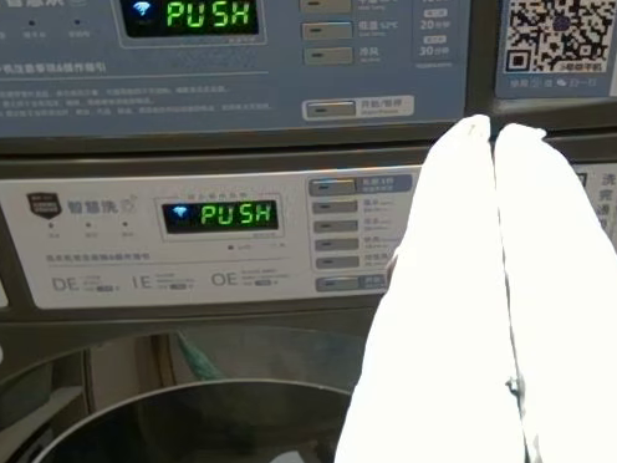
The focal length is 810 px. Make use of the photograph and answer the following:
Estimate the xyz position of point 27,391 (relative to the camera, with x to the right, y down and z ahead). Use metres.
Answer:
(-0.206, 0.118, 0.645)

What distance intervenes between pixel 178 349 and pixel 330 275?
0.134 metres

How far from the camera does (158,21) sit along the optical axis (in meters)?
0.443

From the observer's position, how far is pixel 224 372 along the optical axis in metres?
0.631

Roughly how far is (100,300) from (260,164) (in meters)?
0.157

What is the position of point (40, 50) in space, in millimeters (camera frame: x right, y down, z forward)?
(-141, -97, 456)

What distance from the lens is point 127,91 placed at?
0.468 metres

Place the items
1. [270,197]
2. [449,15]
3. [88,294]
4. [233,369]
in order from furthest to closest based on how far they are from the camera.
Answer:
1. [233,369]
2. [88,294]
3. [270,197]
4. [449,15]

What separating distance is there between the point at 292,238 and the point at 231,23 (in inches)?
5.89

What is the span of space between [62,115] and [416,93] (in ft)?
0.652

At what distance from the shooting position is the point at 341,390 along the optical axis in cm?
65.3

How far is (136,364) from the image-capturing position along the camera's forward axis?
624 millimetres

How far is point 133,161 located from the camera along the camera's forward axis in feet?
1.637

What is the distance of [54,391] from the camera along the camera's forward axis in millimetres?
645

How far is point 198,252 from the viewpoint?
21.29 inches

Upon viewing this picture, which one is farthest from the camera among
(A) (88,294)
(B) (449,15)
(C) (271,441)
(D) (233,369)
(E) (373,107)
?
(C) (271,441)

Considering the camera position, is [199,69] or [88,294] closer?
[199,69]

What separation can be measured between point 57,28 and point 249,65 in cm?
10.0

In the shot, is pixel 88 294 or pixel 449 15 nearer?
pixel 449 15

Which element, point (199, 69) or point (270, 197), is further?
point (270, 197)

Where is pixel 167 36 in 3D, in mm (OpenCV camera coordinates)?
(-74, -104, 448)

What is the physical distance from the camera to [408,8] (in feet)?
1.422

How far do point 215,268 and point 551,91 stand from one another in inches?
9.53
